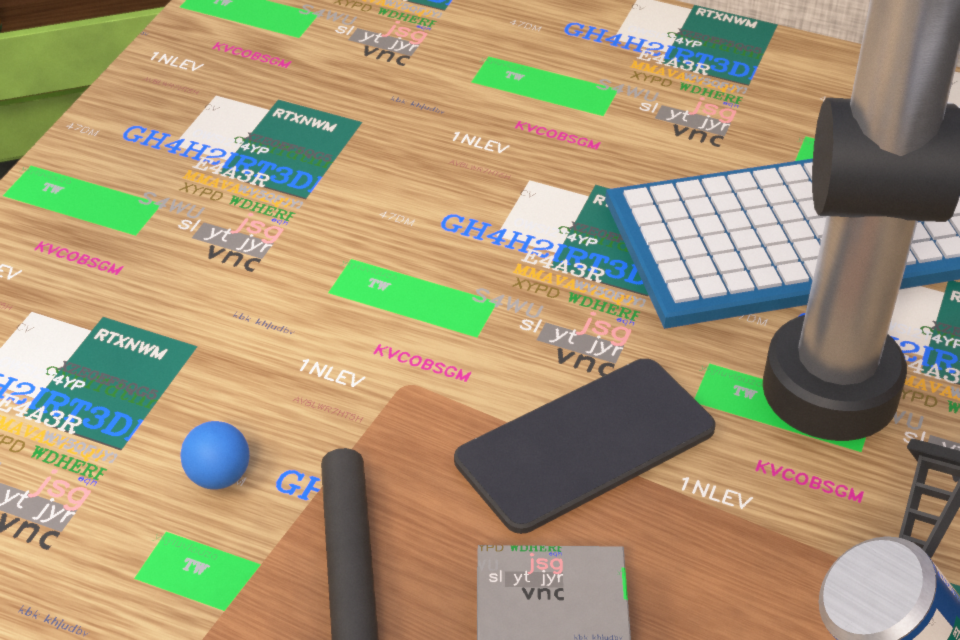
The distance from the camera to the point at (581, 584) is ninety centimetres.
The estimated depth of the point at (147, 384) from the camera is one hundred four centimetres.
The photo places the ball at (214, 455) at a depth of ninety-six centimetres.
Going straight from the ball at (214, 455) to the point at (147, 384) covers eleven centimetres.
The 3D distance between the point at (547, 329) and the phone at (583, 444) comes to eleven centimetres.
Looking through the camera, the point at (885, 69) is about eighty-six centimetres away.
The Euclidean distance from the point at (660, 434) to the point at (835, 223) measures seventeen centimetres.
